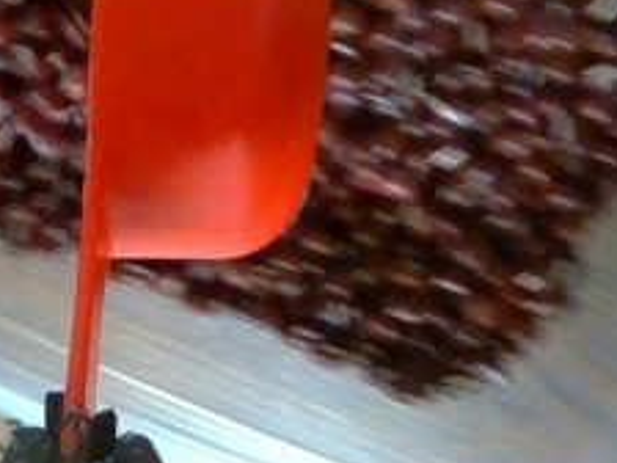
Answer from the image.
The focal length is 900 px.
What distance separates the point at (298,287) from the camera?
A) 17.6 cm
B) 8.8 cm
=> A)
For this image, determine the depth of the point at (563,260).
A) 17.3 cm
B) 35.4 cm
=> A)
Need depth of the point at (519,279) from the camera.
A) 17.4 cm
B) 69.0 cm
C) 34.7 cm
D) 8.8 cm
=> A)
For this image, determine the depth of the point at (337,420).
A) 22.2 cm
B) 11.6 cm
C) 6.1 cm
=> A)
Find the depth of the point at (301,362).
A) 21.6 cm
B) 15.4 cm
=> A)
Can you tell how far the point at (508,62) is from the camera?
A) 7.9 cm
B) 16.0 cm
=> B)
If you stretched a string from the point at (563,260) straight to the point at (298,287), how long would it be?
A) 0.5 cm
B) 2.2 cm
C) 1.1 cm
D) 4.6 cm
=> D)
